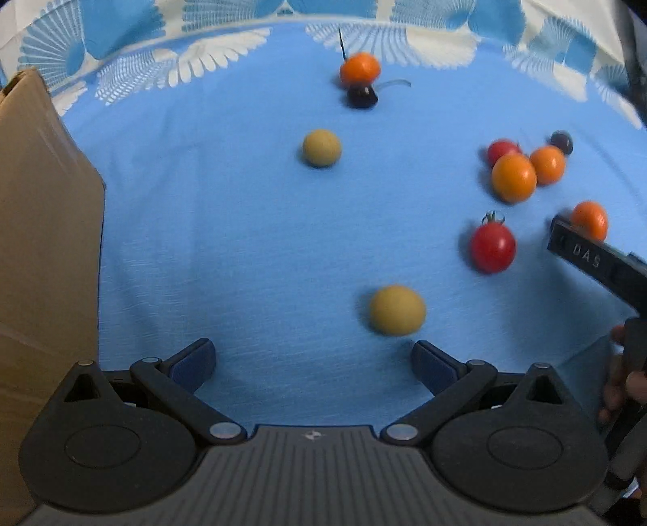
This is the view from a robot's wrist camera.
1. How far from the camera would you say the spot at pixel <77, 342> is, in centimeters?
13.0 cm
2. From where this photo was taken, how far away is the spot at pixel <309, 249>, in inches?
7.0 in
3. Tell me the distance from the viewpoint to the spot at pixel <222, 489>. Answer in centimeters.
4.1 cm
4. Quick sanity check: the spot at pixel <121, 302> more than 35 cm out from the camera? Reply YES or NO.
NO
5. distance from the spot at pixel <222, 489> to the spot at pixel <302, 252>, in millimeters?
144 mm
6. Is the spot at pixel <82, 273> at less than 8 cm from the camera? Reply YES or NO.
NO
